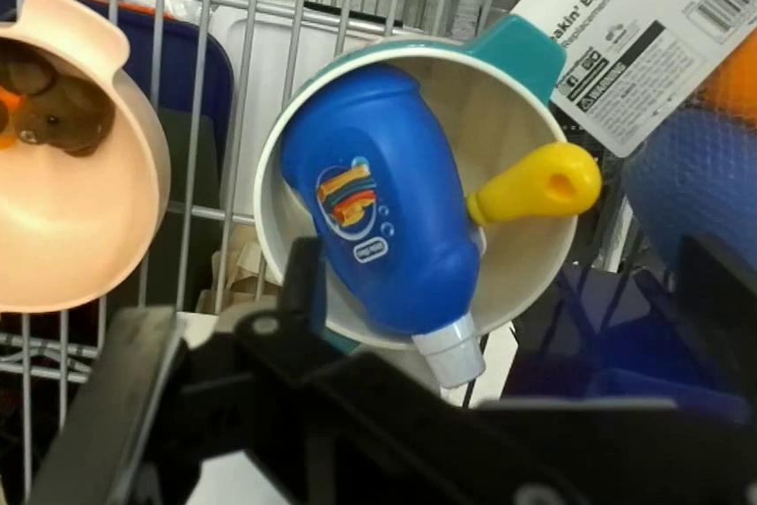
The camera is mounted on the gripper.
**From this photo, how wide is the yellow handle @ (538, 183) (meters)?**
0.024 meters.

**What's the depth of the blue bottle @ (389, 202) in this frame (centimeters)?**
23.9 centimeters.

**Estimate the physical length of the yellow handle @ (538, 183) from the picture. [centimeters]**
4.7 centimeters.

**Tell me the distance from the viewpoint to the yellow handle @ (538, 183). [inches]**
9.2 inches.

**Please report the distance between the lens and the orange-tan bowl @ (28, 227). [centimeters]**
30.6 centimeters.

